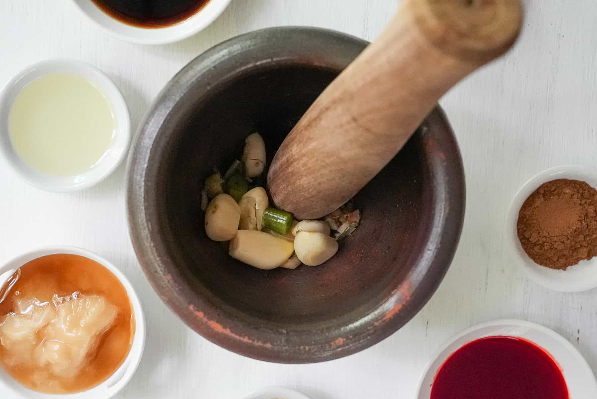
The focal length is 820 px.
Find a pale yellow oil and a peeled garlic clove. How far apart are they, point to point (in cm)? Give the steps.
Pale yellow oil: pixel (61, 124), depth ≈ 42.1 cm
Peeled garlic clove: pixel (260, 249), depth ≈ 38.0 cm
Gap in the image plane ≈ 12.1 cm
Depth gap = 42.1 - 38.0 = 4.1 cm
Distance = sqrt(gap in the image plane^2 + depth gap^2) = sqrt(12.1^2 + 4.1^2) = 12.8 cm
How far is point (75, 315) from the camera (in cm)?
41.2
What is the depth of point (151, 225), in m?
0.336
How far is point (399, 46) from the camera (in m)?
0.278
